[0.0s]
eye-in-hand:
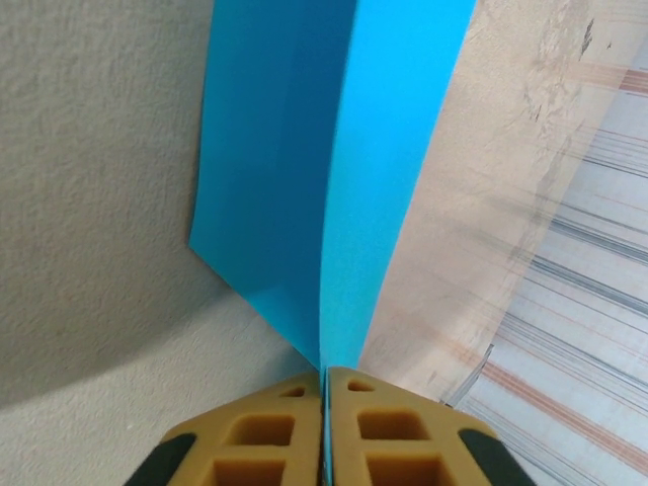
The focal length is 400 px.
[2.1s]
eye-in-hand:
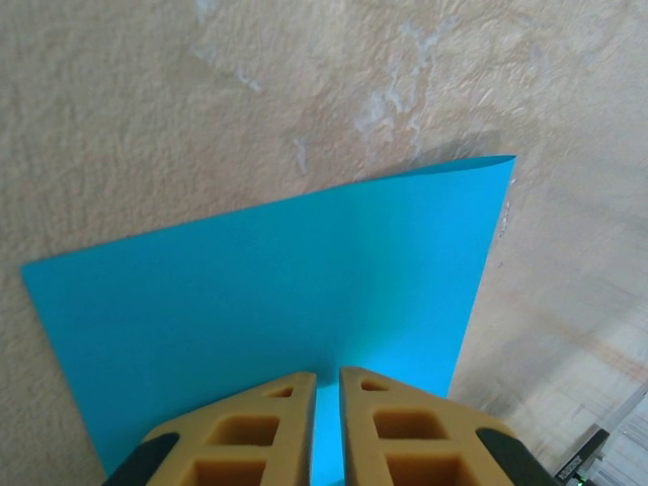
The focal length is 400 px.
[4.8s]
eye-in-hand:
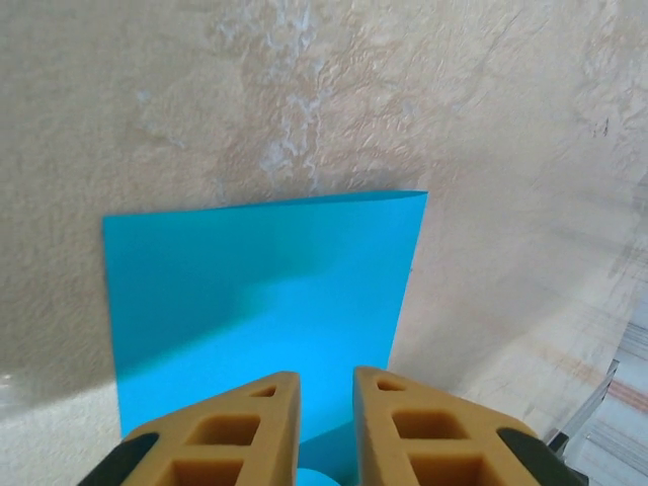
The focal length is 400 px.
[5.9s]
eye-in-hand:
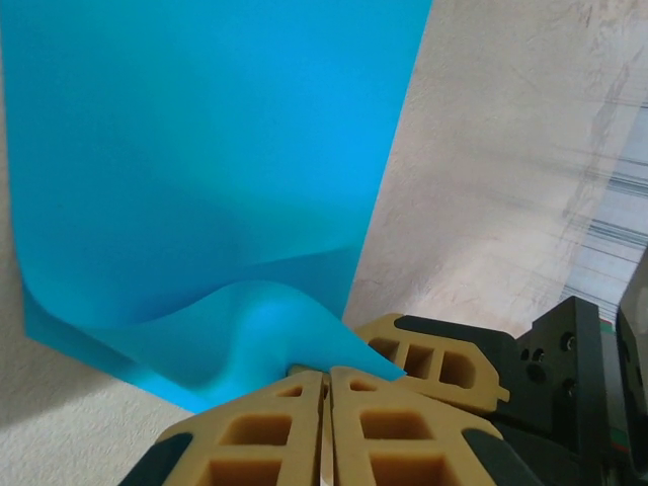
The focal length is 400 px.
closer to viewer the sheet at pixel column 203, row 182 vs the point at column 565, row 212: The sheet at pixel column 203, row 182
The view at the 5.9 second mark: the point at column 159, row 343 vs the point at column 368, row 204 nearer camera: The point at column 159, row 343
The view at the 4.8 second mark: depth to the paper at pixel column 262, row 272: 10.7 cm
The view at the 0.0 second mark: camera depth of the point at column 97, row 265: 7.3 cm
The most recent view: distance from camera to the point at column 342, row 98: 10.9 cm
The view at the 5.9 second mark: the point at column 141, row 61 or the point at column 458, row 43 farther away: The point at column 458, row 43
